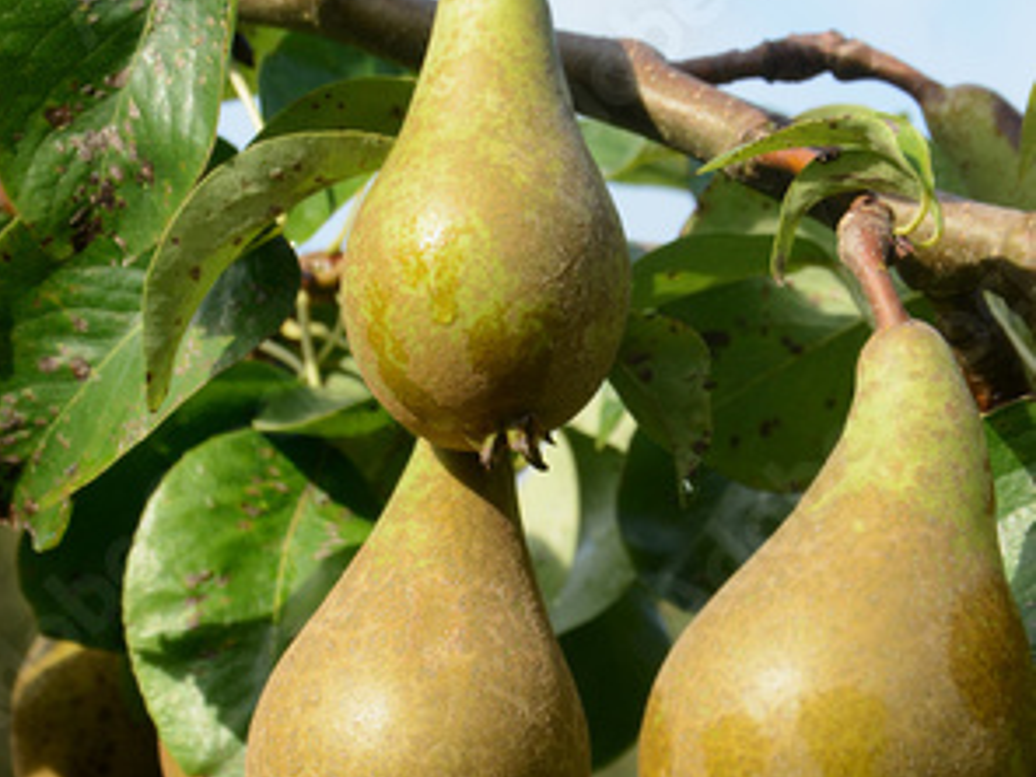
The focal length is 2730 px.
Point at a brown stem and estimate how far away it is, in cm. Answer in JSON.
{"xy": [810, 64], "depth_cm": 66.7}
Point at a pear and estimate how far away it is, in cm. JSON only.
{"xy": [484, 218], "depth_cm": 49.4}
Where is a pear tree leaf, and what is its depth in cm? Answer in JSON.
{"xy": [117, 1], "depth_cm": 58.4}
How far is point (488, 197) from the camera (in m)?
0.496
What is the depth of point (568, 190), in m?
0.504
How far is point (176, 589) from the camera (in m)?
0.625
